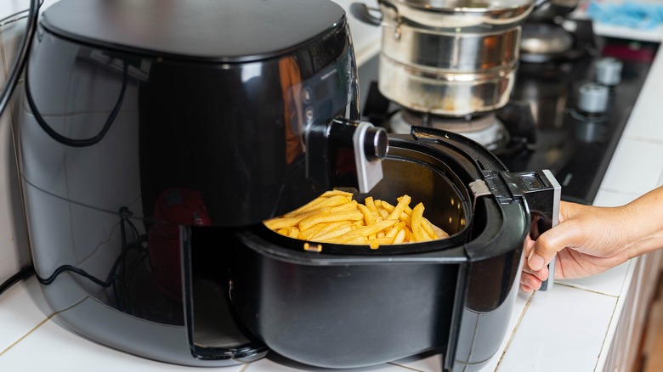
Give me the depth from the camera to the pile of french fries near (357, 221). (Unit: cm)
Somewhere near 102.6cm.
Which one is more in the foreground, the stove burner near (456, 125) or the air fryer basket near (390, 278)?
It's the air fryer basket.
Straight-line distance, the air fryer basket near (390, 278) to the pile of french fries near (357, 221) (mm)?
Roughly 100mm in a straight line.
